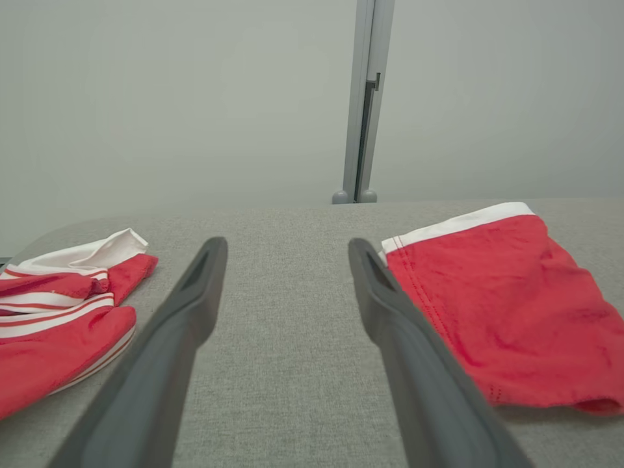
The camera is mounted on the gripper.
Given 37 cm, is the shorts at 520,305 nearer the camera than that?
Yes.
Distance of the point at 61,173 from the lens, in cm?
68.7
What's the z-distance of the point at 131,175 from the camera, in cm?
70.4
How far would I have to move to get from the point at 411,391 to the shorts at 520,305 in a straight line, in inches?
8.3
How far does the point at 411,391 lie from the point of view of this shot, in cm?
6.3
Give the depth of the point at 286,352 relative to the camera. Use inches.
9.5
